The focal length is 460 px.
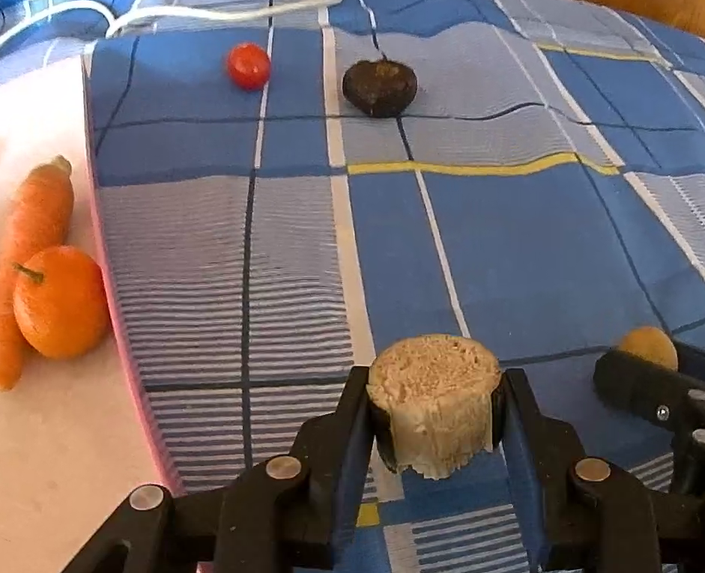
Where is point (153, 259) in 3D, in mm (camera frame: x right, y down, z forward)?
(-83, -10, 178)

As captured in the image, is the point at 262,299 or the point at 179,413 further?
the point at 262,299

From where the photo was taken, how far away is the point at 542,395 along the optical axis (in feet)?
0.485

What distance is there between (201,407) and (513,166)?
0.608 feet

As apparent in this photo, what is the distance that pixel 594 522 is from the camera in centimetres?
6.2

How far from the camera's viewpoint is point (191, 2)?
316 millimetres

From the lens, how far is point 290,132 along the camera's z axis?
0.232m

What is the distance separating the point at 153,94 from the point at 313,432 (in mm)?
241

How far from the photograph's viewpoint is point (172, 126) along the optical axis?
23.0cm

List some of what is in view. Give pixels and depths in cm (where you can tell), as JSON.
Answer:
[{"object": "small red tomato", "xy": [249, 64], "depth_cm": 24.3}, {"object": "dark wrinkled fruit", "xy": [380, 88], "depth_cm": 23.1}, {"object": "tan cut chunk", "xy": [432, 412], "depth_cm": 9.5}, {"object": "carrot", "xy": [28, 247]}]

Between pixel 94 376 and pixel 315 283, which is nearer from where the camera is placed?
pixel 94 376

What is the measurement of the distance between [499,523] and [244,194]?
0.167m

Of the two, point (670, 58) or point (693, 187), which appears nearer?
point (693, 187)

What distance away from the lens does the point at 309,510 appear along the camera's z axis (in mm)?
75

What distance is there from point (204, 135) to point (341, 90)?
8.5 cm

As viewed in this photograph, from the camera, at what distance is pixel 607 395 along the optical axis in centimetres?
14.0

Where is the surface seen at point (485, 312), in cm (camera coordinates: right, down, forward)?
(5.0, 1.0, 17.0)

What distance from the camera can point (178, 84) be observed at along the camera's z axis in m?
0.252
